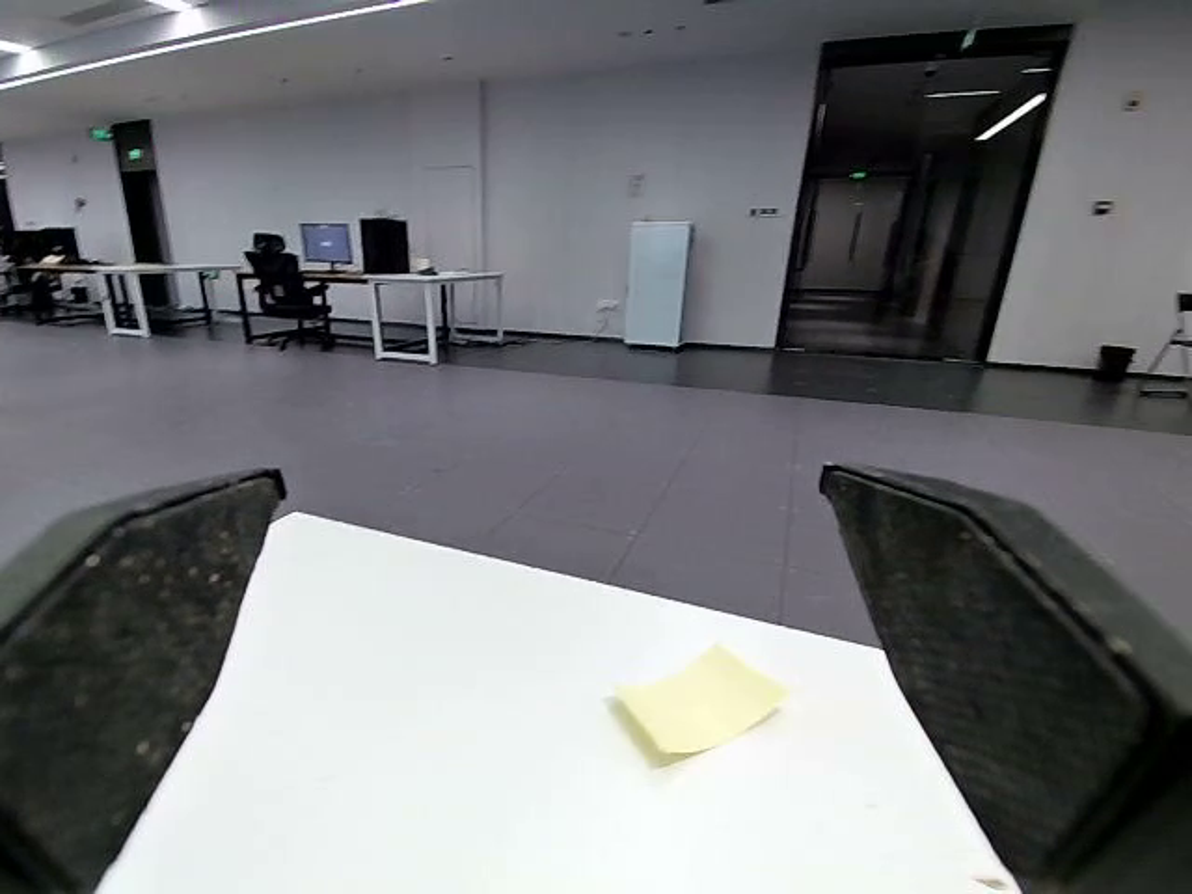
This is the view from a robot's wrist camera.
Is the yellow sticky note at column 699, row 701 small enough across to fit a 3 centimetres opening?
no
